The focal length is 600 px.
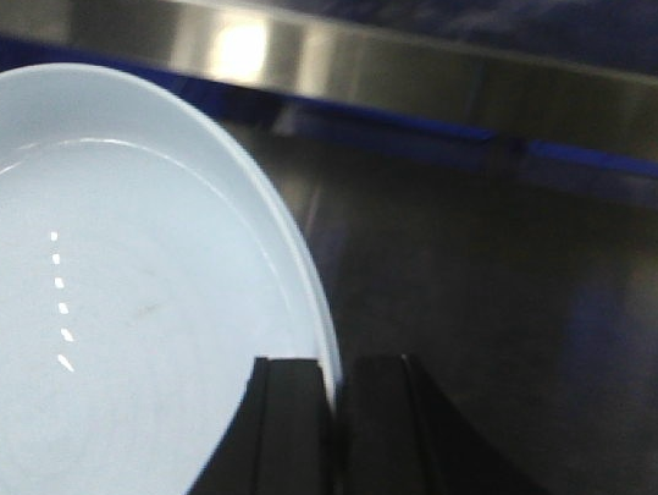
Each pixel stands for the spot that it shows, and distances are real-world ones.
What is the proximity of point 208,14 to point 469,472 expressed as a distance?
38.2 centimetres

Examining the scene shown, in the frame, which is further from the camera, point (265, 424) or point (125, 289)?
point (125, 289)

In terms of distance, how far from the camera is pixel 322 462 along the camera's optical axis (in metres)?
0.084

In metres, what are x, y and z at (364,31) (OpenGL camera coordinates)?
(0.023, 0.139, -0.386)

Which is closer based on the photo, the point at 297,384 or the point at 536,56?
the point at 297,384

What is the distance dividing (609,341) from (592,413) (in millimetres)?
49

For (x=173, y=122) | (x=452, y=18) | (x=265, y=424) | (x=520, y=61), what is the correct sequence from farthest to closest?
(x=452, y=18) > (x=520, y=61) > (x=173, y=122) > (x=265, y=424)

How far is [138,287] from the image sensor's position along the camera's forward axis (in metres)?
0.157

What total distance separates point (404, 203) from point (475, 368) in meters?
0.131

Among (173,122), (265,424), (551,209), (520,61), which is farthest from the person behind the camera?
(551,209)

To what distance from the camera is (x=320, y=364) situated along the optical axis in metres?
0.108

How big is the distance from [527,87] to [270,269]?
28.8 cm

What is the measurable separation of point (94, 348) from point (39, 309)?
0.020 meters

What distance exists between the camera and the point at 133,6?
15.94 inches

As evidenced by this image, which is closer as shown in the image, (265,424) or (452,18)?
(265,424)

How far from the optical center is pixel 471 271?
1.313 ft

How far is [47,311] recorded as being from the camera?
164mm

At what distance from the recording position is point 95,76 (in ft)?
0.471

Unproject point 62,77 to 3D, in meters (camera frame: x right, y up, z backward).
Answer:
(-0.065, 0.042, -0.148)

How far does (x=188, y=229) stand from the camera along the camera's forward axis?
15.3 cm

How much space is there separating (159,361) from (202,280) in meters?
0.023

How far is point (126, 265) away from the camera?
0.159m

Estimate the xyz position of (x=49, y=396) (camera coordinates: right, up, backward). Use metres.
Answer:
(-0.073, -0.039, -0.159)
